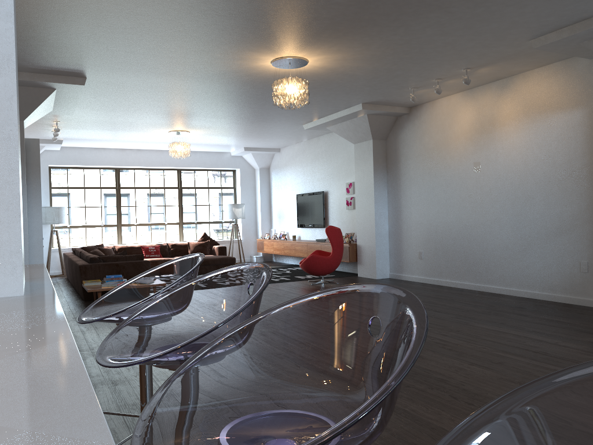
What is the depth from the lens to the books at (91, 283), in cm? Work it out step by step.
Edges: (82, 283), (101, 281)
True span across the view: about 28.5 cm
Span in the image = sqrt((101 - 82)^2 + (283 - 281)^2) = 19 px
Focal length: about 510 px
Depth = focal length * true span / span in the image = 510 * 28.5 / 19 = 765.0 cm
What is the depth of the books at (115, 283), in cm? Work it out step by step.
Edges: (102, 283), (126, 280)
True span across the view: about 34.9 cm
Span in the image = sqrt((126 - 102)^2 + (283 - 280)^2) = 24 px
Depth = focal length * true span / span in the image = 510 * 34.9 / 24 = 741.6 cm
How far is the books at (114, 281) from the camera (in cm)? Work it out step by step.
Edges: (102, 281), (127, 280)
True span across the view: about 37.3 cm
Span in the image = sqrt((127 - 102)^2 + (281 - 280)^2) = 25 px
Depth = focal length * true span / span in the image = 510 * 37.3 / 25 = 760.9 cm
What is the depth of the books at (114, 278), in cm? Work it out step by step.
Edges: (103, 278), (123, 278)
True span across the view: about 29.5 cm
Span in the image = 123 - 103 = 20 px
Depth = focal length * true span / span in the image = 510 * 29.5 / 20 = 752.2 cm
